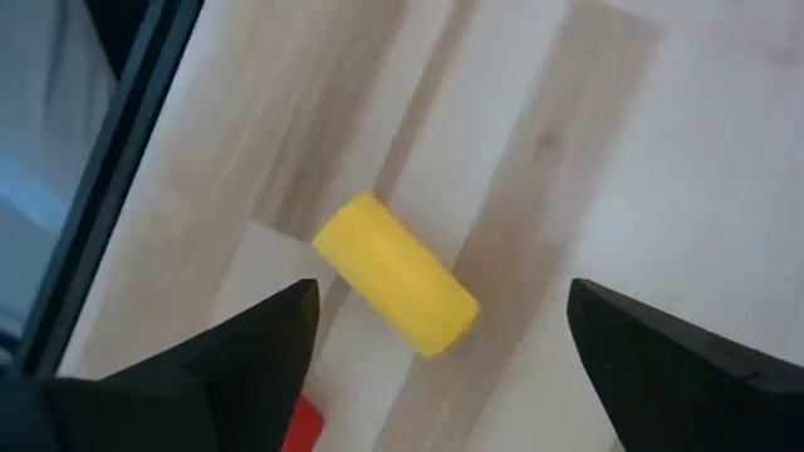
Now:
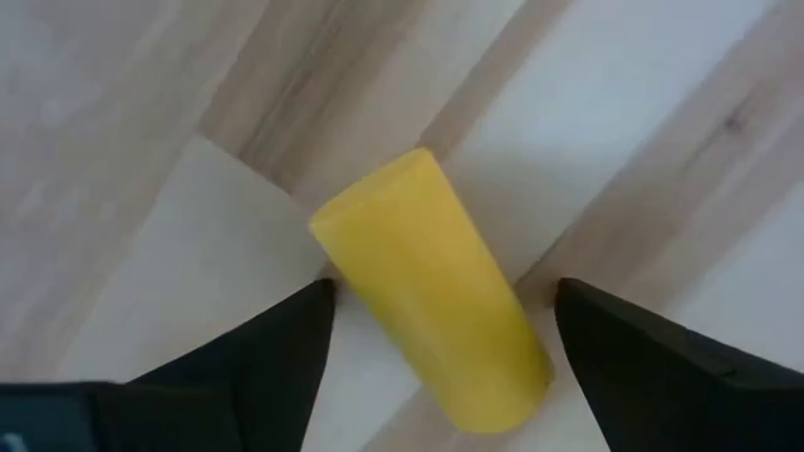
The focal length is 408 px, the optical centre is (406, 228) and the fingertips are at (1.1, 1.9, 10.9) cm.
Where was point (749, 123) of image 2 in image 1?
[558, 138]
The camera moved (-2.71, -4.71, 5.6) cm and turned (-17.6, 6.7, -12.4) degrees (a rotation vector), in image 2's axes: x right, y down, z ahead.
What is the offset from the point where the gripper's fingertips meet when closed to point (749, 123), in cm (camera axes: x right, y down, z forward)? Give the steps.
Same point in image 1: (558, 138)
Lens distortion: small
Corrected for the turn = (558, 138) rotated by (17.6, -6.7, 12.4) degrees = (550, 34)
Parallax in x = 550 - 749 = -199 px
Pixels from centre = 550 - 406 = 144 px
Depth = (focal length * move right - pixels from centre * move ahead) / parallax = (408 * (-2.71) - 144 * 5.6) / (-199) = (-1105.68 - 806.4) / (-199) = -1912.08 / (-199) = 9.6 cm
Right of the camera = (x - centre x) * depth / focal length = (749 - 406) * 9.6 / 408 = 8.1 cm
Down from the camera = (y - centre y) * depth / focal length = (123 - 228) * 9.6 / 408 = -2.5 cm
From the fingertips = (right, down, depth) - fingertips = (8.1, -2.5, 9.6) - (1.1, 1.9, 10.9) = (7.0, -4.4, -1.3) cm
Between the fingers? no
